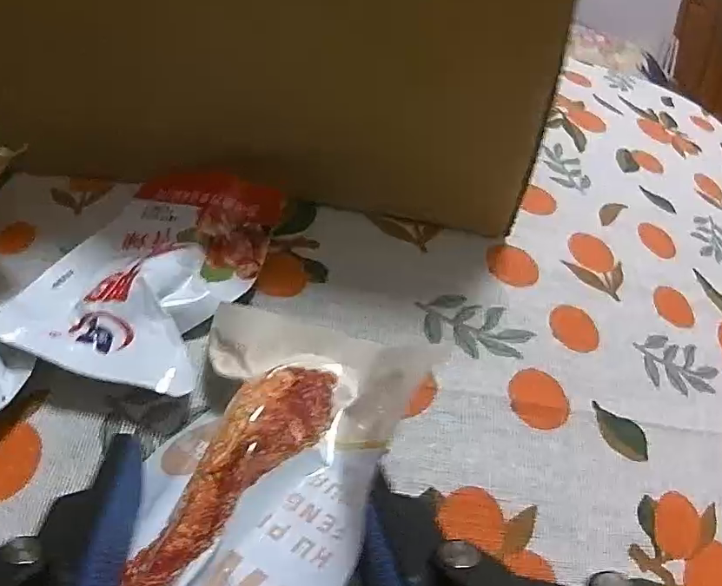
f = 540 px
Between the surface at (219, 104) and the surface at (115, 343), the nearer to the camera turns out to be the surface at (115, 343).
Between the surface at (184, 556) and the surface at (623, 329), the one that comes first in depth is the surface at (184, 556).
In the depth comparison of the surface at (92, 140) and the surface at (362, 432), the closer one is the surface at (362, 432).
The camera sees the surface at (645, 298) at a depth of 18.5 cm.
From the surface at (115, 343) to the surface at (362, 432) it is 6.9 cm.
